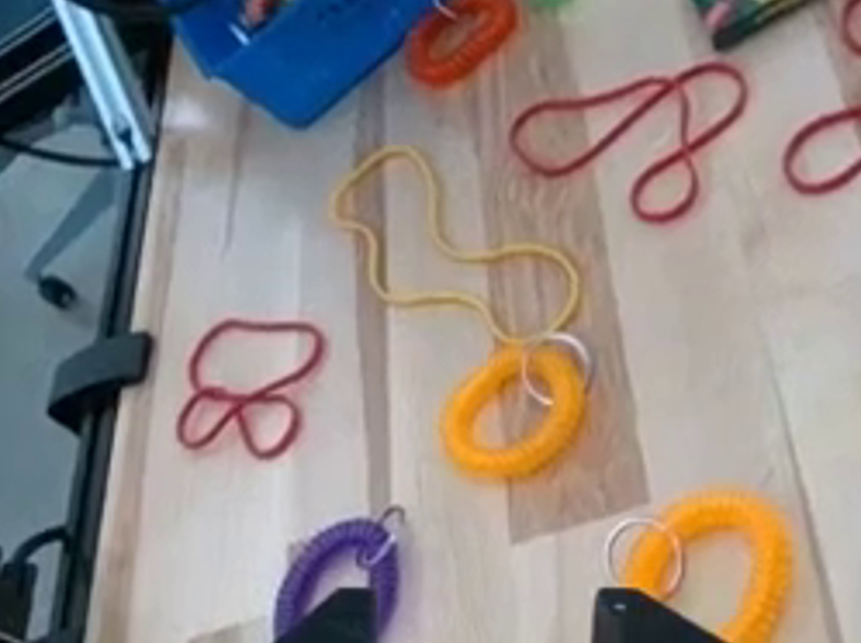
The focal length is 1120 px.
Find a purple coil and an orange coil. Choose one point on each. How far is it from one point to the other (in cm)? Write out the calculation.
Purple coil: at (357, 537), depth ≈ 38.3 cm
Orange coil: at (520, 458), depth ≈ 36.1 cm
Difference across the image ≈ 5.9 cm
Depth difference = 38.3 - 36.1 = 2.2 cm
Straight-line distance = √(difference across the image² + depth difference²) = √(5.9² + 2.2²) = 6.3 cm
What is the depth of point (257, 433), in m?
0.447
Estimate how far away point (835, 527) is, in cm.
30.1
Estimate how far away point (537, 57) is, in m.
0.468
